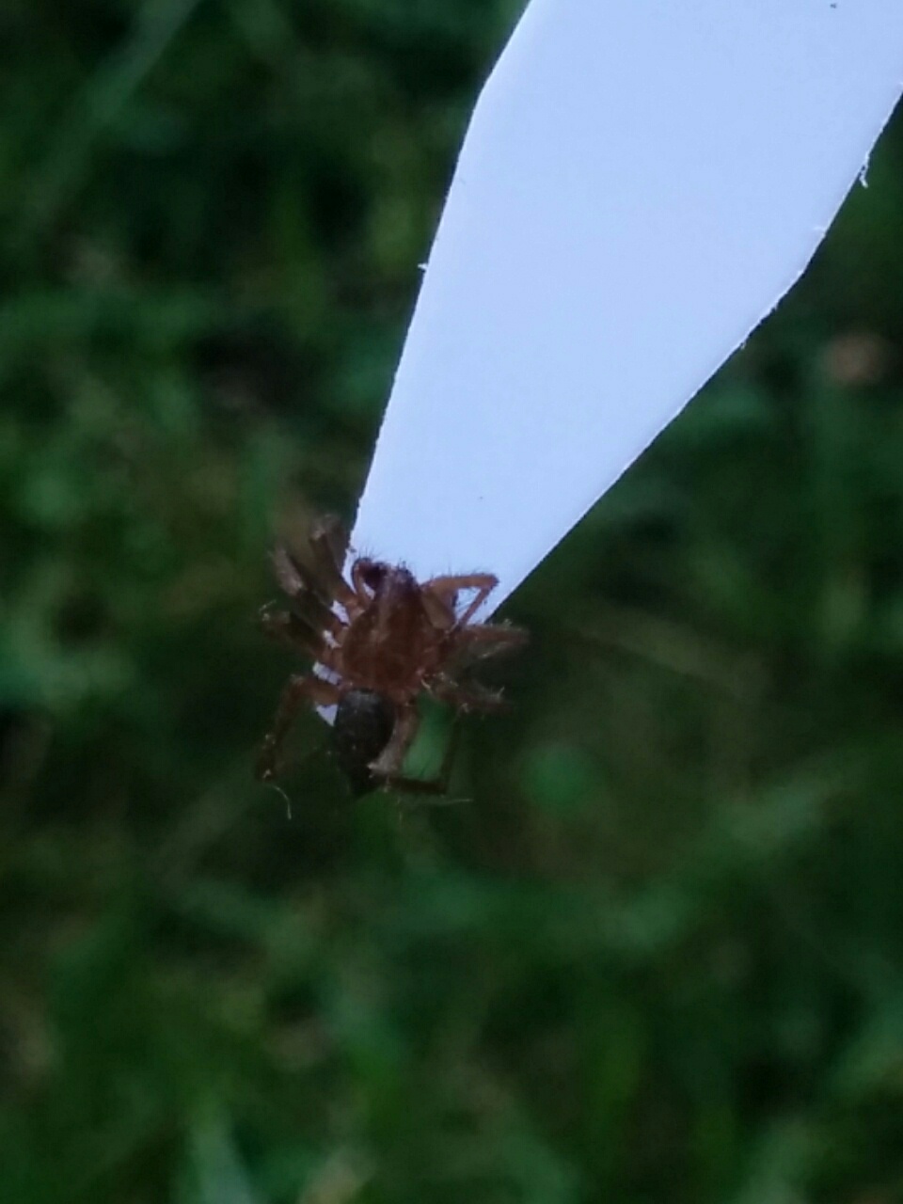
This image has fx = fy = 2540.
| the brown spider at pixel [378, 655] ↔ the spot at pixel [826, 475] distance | 4.3 cm |
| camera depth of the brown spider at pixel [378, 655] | 11.5 cm |
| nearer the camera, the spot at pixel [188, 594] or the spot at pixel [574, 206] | the spot at pixel [574, 206] |
